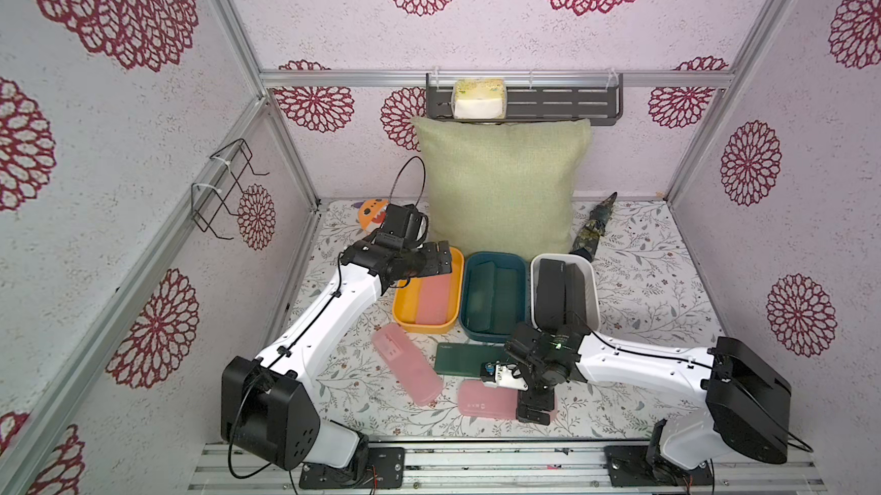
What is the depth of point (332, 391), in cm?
85.6
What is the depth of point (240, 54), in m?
0.873
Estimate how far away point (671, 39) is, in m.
0.900
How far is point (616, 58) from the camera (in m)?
0.936
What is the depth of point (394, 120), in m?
1.062
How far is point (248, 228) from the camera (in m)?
0.942
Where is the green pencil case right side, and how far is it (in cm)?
(481, 275), 102.4 cm
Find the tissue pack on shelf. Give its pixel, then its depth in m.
(473, 98), 0.921 m
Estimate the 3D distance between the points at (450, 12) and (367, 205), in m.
0.553
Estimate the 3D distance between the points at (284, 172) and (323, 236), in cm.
21.9
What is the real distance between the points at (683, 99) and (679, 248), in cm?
42.2
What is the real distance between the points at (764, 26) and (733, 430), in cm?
87.1
